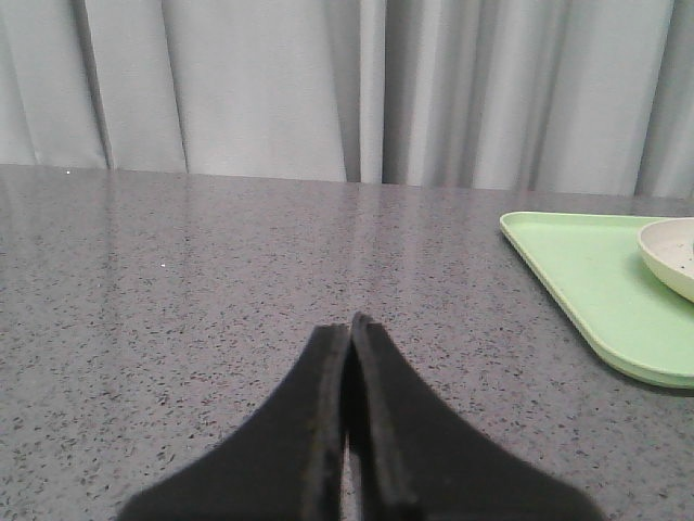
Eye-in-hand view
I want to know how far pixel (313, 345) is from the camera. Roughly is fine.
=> 0.11 meters
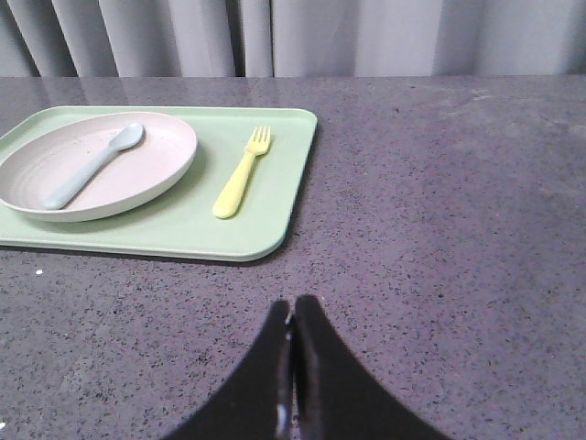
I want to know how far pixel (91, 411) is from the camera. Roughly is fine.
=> 0.27 meters
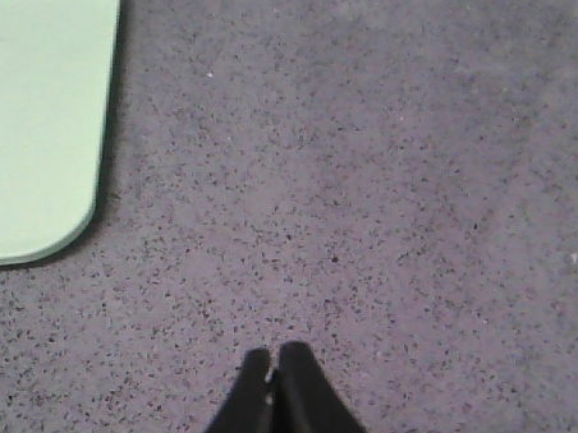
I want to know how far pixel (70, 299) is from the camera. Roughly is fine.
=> 0.30 meters
